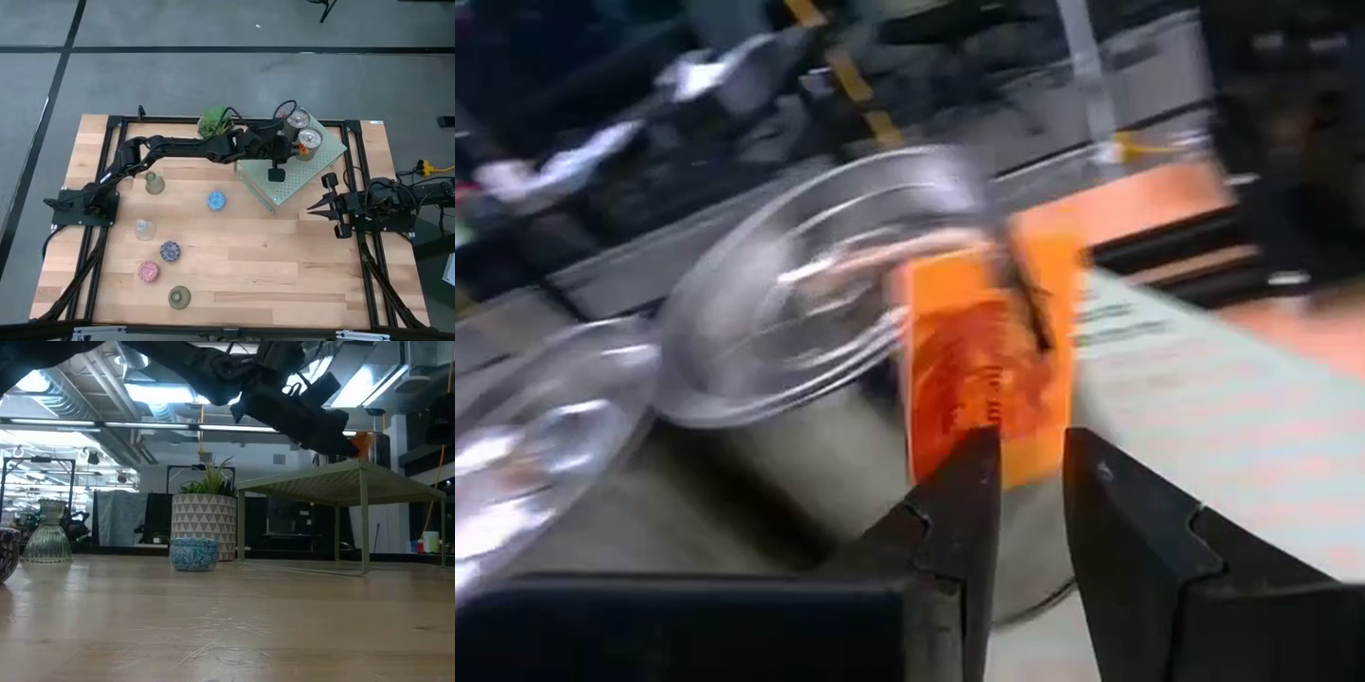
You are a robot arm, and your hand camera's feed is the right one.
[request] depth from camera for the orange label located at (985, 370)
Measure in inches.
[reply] 4.1 inches
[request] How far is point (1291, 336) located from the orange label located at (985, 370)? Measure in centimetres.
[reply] 28.2 centimetres
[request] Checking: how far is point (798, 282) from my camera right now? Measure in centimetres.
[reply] 17.1 centimetres
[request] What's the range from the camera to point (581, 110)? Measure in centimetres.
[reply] 266.9 centimetres
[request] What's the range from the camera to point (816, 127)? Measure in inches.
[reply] 81.5 inches
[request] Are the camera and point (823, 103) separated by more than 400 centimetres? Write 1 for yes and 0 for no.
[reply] 0
